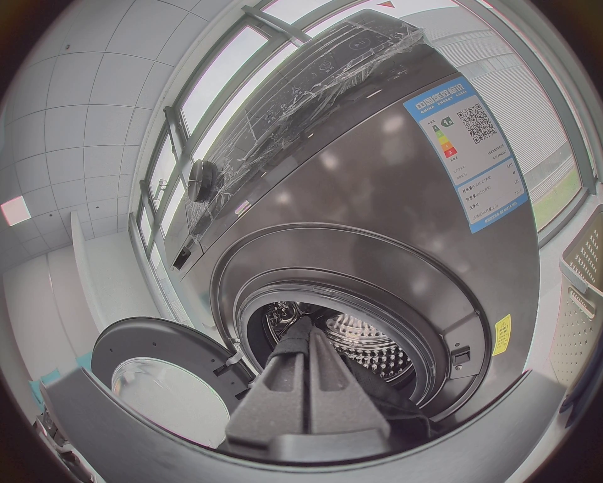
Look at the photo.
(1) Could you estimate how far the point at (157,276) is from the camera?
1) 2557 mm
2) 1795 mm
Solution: 1
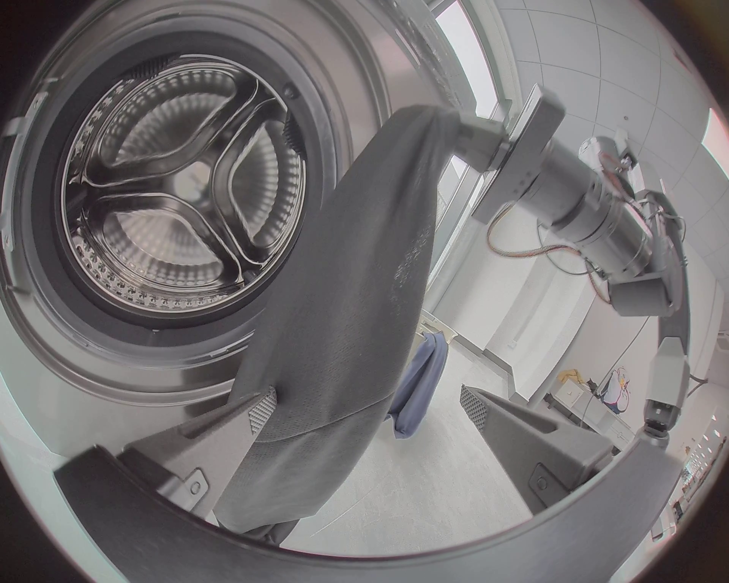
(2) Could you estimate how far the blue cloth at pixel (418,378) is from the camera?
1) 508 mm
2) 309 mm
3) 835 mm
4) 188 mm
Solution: 1
